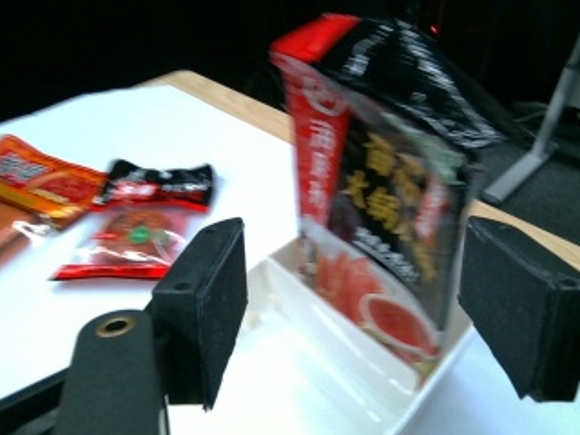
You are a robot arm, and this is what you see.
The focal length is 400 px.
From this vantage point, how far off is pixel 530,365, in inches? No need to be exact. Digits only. 3
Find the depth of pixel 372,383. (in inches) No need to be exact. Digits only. 9
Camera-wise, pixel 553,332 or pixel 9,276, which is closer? pixel 553,332
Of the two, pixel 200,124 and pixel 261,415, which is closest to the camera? pixel 261,415
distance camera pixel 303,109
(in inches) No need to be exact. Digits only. 9
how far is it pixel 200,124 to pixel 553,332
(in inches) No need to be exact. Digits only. 21
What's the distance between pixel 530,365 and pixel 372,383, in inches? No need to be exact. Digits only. 7
